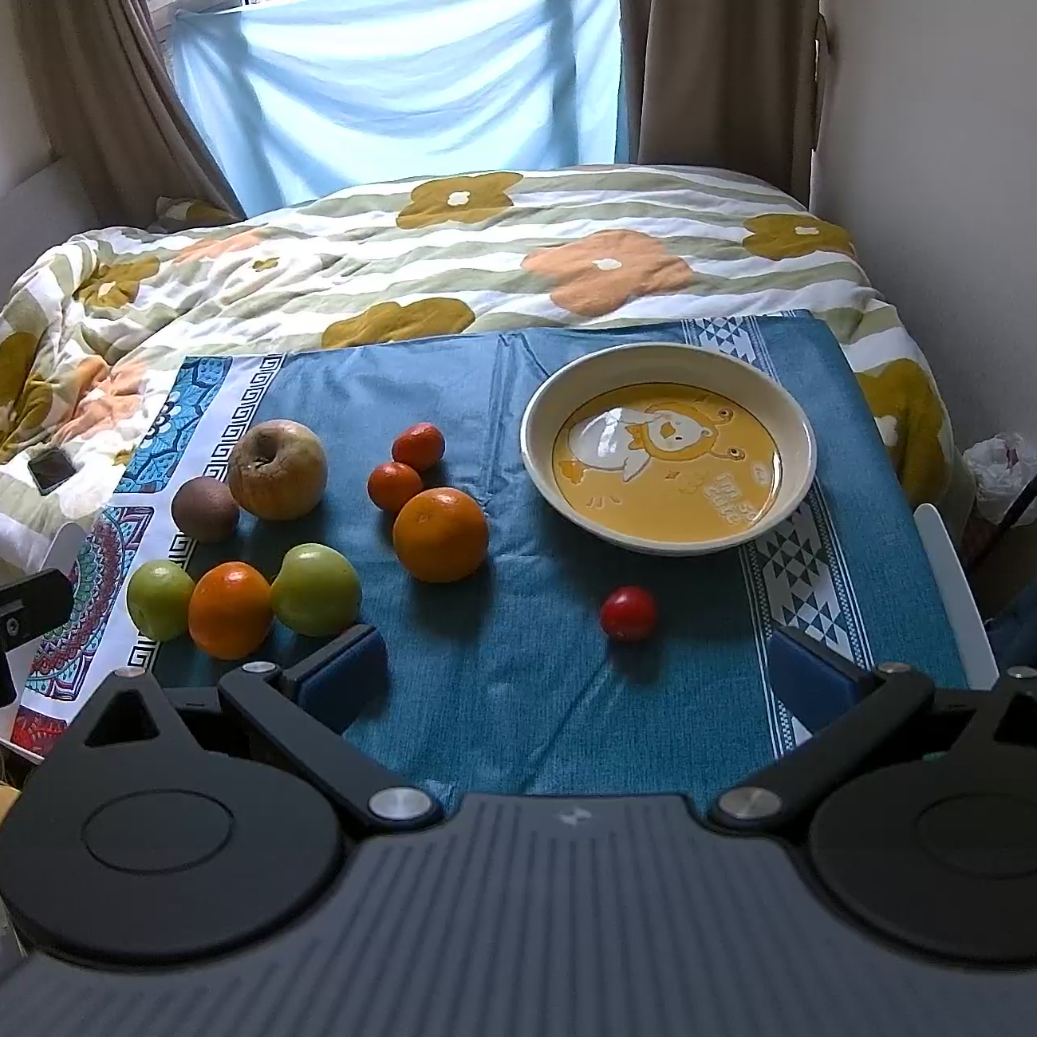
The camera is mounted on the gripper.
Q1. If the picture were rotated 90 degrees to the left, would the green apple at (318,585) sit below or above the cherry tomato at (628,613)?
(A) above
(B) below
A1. (B) below

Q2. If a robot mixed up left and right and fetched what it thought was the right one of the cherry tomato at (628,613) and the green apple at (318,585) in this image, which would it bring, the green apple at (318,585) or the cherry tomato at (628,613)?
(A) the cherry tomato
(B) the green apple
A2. (B) the green apple

